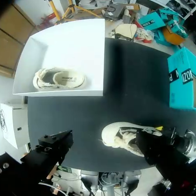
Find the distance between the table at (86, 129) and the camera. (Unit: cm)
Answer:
34.7 cm
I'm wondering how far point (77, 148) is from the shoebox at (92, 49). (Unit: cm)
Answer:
46.7 cm
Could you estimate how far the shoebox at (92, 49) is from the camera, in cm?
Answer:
37.0 cm
